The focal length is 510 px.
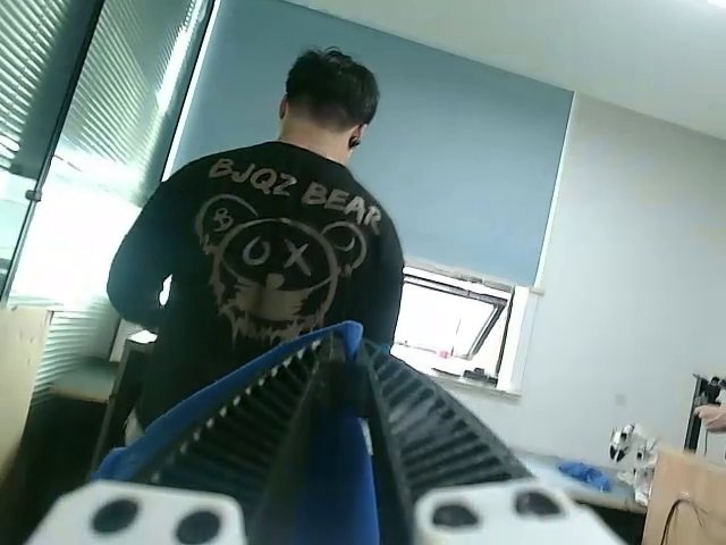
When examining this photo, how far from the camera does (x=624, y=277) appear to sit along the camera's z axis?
2674 mm

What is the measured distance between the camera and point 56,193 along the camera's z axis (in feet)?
5.347

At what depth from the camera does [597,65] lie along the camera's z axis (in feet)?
8.224

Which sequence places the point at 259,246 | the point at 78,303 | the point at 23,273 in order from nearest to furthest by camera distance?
the point at 259,246
the point at 23,273
the point at 78,303

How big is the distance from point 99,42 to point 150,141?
57.7 centimetres

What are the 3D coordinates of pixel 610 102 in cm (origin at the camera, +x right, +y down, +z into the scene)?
(125.9, -90.5, 273.4)

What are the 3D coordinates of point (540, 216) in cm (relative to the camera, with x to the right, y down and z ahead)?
(85.4, -29.1, 263.1)

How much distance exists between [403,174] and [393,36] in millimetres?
715

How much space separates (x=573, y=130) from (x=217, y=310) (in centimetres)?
238.8

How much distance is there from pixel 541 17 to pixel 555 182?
78.2 cm

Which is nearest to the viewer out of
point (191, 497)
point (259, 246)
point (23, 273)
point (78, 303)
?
point (191, 497)

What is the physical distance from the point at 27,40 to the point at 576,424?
8.753 ft

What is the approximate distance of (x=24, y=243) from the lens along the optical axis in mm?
1543

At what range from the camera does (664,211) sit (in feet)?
8.957

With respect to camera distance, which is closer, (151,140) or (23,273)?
(23,273)

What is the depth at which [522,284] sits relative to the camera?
2.586 m

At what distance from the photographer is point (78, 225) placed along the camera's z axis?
5.940ft

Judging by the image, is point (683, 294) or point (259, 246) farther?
point (683, 294)

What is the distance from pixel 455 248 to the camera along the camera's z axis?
2.555 metres

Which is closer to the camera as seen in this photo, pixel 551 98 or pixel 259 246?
pixel 259 246

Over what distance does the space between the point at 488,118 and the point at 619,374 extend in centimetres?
147.4

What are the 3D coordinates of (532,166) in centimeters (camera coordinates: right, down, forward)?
(81.7, -55.0, 264.5)

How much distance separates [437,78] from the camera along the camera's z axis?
2.621 metres
